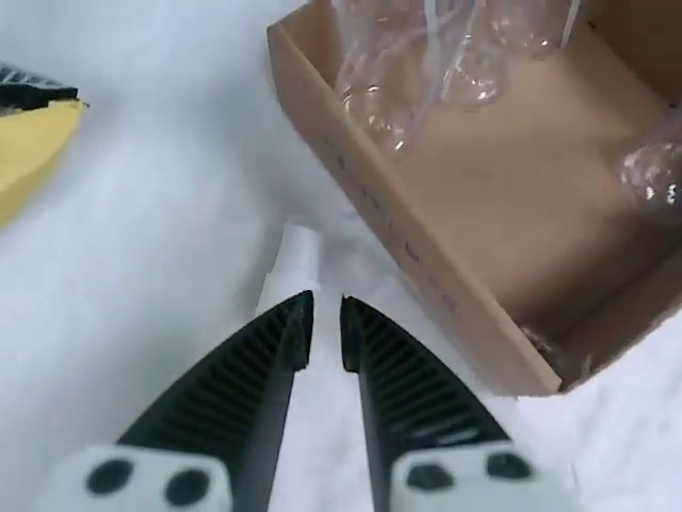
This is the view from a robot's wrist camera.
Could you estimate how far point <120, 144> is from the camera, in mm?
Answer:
215 mm, roughly.
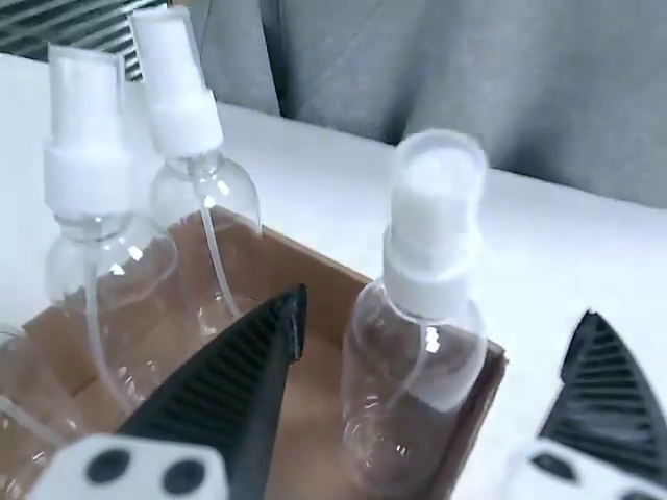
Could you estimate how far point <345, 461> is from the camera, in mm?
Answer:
200 mm, roughly.
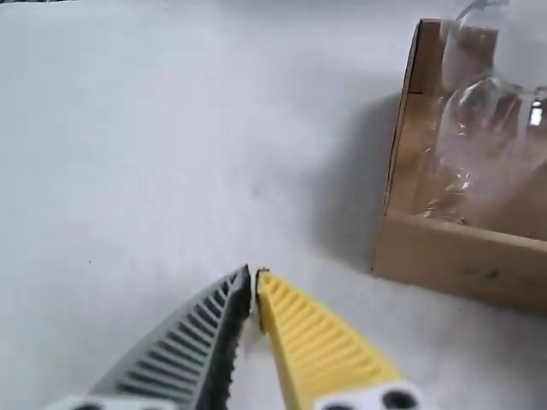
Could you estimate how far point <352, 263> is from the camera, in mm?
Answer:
194 mm, roughly.
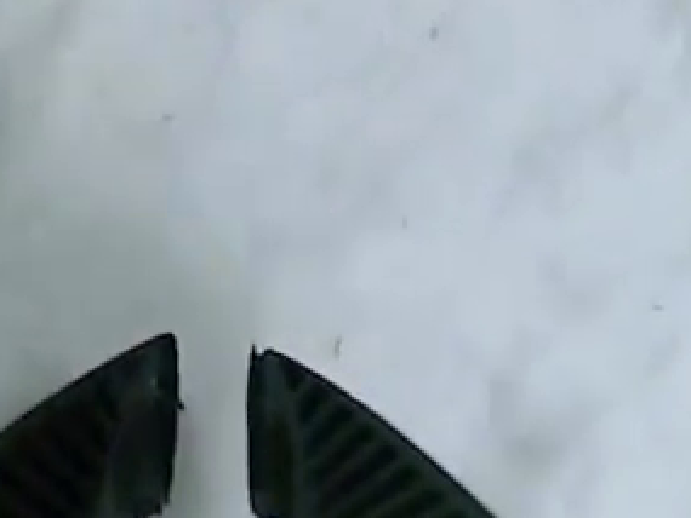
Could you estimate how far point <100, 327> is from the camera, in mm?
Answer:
153 mm, roughly.
